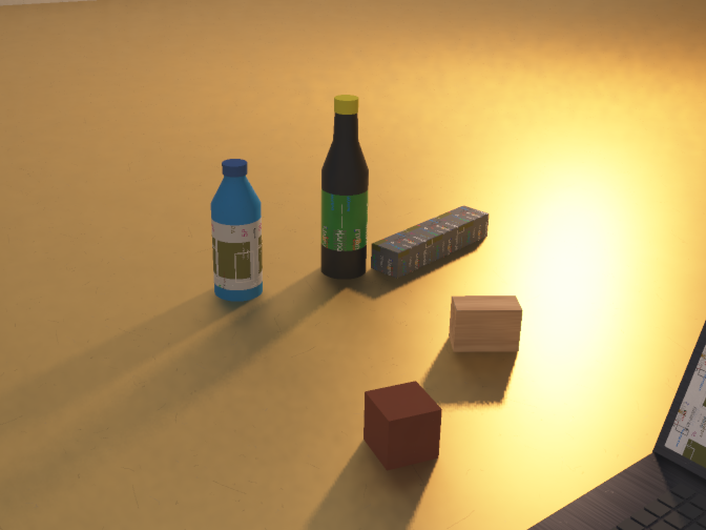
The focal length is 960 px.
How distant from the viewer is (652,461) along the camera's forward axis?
87.0cm

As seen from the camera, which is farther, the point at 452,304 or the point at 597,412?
the point at 452,304

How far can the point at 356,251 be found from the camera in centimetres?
122.6

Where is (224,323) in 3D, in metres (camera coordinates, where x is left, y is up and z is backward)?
(0.151, -0.068, -1.120)

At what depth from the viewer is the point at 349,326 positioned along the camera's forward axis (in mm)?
1120

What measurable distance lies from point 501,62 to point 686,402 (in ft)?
5.554

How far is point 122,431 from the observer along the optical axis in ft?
3.004

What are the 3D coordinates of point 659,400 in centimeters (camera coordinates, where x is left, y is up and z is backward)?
(-31.5, -13.9, -98.7)

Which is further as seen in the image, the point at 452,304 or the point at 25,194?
the point at 25,194

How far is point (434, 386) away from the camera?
100.2 centimetres

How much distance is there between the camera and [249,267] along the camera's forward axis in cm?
116.0

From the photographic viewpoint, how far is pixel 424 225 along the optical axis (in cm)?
131.5

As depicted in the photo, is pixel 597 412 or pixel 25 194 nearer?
pixel 597 412

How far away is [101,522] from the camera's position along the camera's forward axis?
0.796m

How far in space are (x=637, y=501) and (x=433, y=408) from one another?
0.191 meters

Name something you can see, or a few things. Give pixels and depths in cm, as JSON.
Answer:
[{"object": "bottle", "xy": [236, 236], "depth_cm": 113.7}, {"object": "block", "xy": [401, 425], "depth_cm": 85.4}]

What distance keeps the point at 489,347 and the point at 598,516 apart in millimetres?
300

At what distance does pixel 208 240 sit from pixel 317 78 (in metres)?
0.987
